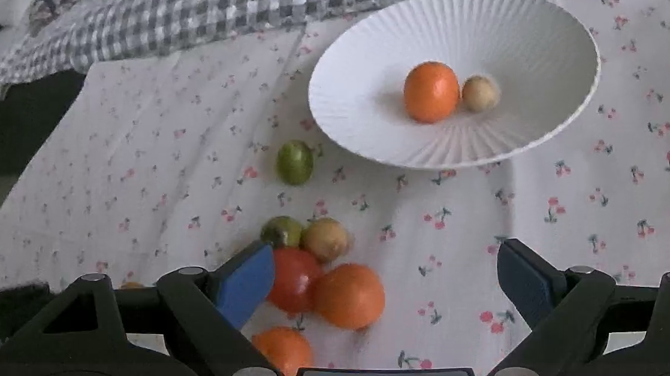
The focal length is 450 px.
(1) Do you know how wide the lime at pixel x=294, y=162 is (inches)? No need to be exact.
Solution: approx. 1 in
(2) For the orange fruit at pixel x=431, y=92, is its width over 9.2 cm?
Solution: nope
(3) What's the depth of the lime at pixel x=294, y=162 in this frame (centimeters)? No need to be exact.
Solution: approx. 31 cm
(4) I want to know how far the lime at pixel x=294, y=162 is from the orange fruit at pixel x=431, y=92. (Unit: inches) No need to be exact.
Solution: approx. 4 in
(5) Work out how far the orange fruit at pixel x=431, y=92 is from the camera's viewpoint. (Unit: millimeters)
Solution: approx. 310 mm
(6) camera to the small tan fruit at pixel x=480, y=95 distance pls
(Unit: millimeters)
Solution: approx. 314 mm
